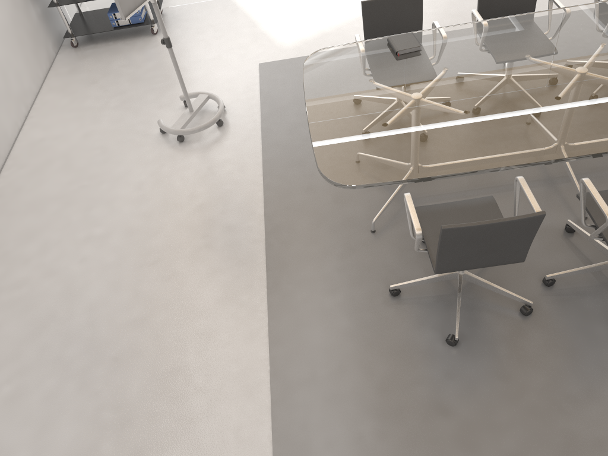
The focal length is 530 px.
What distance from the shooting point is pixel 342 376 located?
2621 millimetres

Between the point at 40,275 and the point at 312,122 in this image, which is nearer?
the point at 312,122

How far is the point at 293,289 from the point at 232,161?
129 cm

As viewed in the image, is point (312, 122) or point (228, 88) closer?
point (312, 122)

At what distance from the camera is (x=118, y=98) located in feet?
15.3

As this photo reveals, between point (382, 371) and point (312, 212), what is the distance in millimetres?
1195

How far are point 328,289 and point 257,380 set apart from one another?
65 centimetres

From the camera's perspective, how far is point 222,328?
2.91 meters

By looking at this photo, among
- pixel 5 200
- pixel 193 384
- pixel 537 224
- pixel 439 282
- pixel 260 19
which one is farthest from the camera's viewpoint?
pixel 260 19

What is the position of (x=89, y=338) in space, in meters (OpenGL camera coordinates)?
(-1.21, -0.62, -2.98)

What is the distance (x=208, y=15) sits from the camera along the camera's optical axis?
5.58 metres

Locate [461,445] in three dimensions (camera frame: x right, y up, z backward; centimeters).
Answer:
(70, -96, -233)

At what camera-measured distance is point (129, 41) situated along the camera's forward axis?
5.41 m

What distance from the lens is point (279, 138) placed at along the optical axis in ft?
13.1

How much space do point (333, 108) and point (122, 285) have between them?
165cm

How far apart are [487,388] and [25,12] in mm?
5074

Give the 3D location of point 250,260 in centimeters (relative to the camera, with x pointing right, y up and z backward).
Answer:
(-33, -20, -321)

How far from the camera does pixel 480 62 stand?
3044mm

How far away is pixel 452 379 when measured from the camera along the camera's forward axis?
8.32 feet

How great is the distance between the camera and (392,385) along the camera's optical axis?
8.39 ft

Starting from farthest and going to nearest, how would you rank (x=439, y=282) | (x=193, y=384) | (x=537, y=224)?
(x=439, y=282) > (x=193, y=384) > (x=537, y=224)

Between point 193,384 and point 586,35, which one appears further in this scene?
point 586,35

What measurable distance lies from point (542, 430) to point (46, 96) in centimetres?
477
